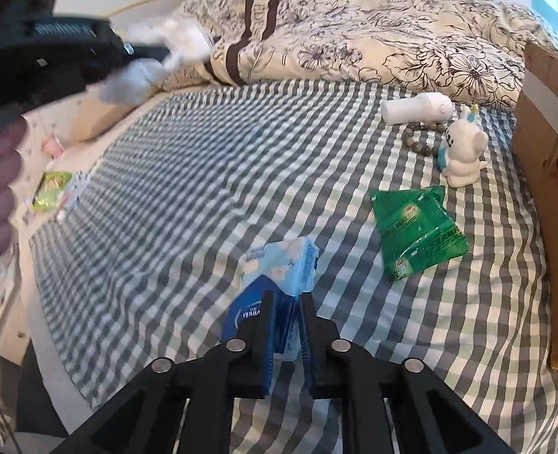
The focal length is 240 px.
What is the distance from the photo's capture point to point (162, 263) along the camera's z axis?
202 mm

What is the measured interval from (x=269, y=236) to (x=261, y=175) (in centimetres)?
8.0

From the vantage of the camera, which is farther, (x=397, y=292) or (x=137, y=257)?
(x=137, y=257)

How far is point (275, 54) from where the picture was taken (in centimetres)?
38.0

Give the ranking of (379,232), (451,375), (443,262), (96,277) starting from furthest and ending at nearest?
(96,277)
(379,232)
(443,262)
(451,375)

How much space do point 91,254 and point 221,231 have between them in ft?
0.663

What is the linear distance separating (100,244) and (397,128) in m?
0.406

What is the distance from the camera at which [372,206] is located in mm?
187

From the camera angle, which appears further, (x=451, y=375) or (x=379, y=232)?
(x=379, y=232)

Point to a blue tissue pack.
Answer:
[280, 270]

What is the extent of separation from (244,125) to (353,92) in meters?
0.181

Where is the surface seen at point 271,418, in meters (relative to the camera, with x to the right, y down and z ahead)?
(-0.005, 0.111, 0.107)

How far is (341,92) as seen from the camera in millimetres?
344

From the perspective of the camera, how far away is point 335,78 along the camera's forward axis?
0.350m

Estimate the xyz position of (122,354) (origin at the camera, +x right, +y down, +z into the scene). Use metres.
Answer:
(-0.131, 0.104, 0.148)

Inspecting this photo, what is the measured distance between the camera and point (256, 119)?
0.341 m

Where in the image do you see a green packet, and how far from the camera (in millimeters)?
(418, 231), 143 millimeters

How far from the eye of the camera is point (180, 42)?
0.420 ft

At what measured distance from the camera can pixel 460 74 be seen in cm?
23.5
